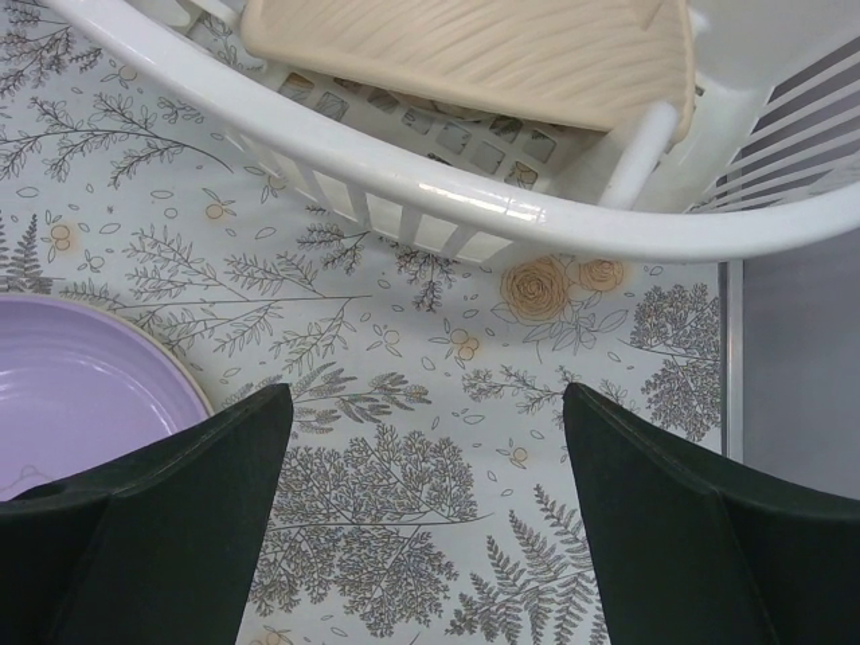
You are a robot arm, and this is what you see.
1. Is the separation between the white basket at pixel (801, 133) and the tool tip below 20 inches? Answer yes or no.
yes
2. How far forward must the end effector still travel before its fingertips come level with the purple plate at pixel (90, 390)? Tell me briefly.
2.5 inches from the fingertips.
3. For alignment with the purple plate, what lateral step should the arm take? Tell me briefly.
6.7 inches to the left or so.
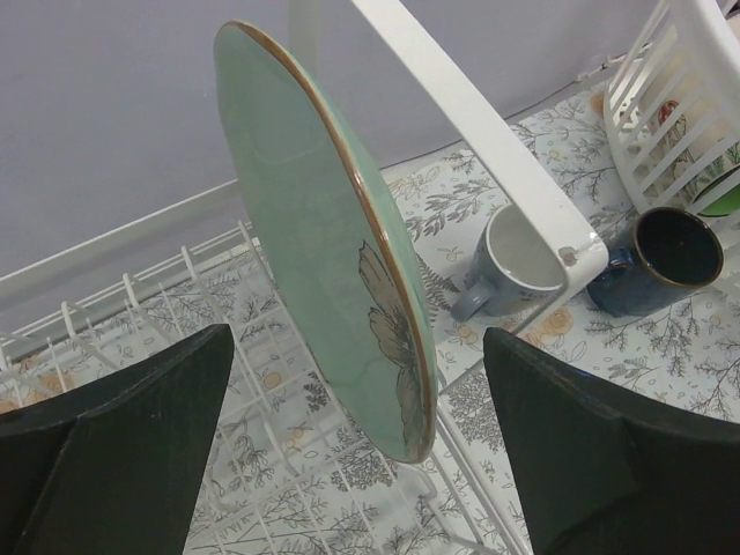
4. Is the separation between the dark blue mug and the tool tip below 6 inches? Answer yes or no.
no
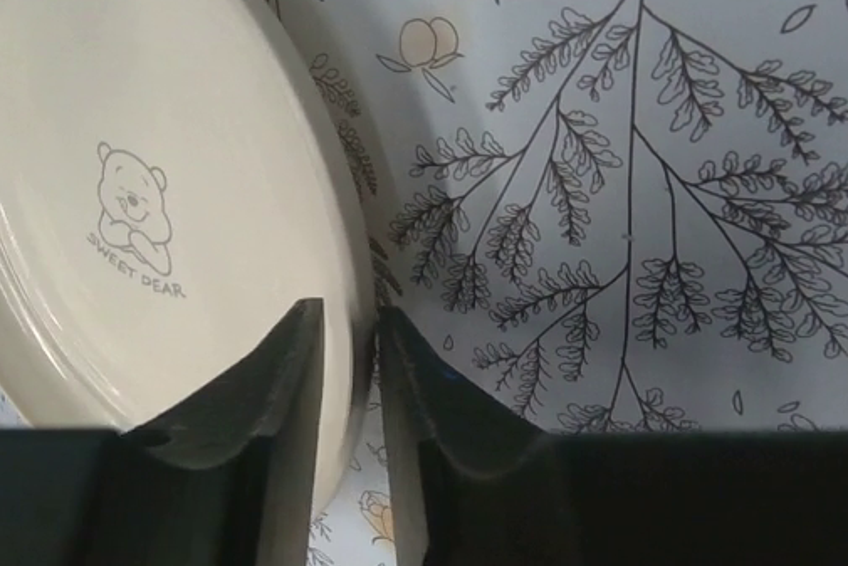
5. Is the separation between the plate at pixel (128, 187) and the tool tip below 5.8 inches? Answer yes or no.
yes
